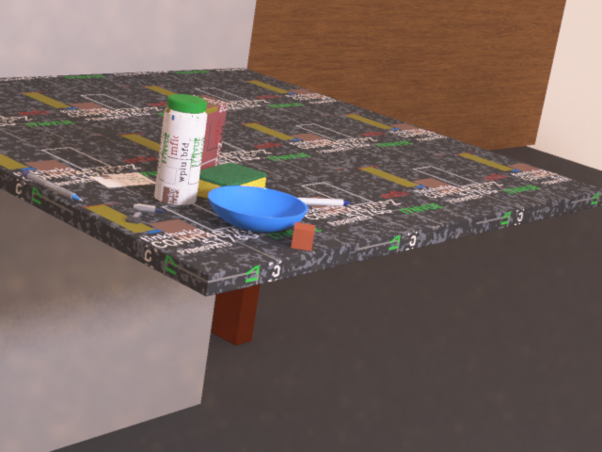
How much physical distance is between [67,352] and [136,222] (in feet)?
3.721

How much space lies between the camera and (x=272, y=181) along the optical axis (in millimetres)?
1893

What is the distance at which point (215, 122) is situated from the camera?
181.0 cm

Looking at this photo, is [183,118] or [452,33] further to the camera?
[452,33]

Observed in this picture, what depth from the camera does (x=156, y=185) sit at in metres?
1.693

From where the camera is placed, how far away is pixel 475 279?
14.082ft

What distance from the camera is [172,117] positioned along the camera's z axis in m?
1.648

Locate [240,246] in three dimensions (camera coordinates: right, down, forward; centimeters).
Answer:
(-8.0, 2.7, 157.3)

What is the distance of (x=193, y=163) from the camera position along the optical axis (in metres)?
1.672

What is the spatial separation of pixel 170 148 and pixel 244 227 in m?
0.159

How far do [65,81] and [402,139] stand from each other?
2.215 ft

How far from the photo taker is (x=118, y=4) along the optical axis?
2.443 metres

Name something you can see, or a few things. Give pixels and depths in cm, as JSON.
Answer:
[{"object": "jar", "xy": [181, 151], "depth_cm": 165.8}, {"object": "bowl", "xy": [257, 205], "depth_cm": 171.5}]

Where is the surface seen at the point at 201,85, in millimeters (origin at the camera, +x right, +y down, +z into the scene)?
(-210, -298, 2512)

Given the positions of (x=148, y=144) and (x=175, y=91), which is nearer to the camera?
(x=148, y=144)

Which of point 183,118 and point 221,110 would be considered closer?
point 183,118

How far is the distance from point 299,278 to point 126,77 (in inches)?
65.75

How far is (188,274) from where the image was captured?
1.481 m
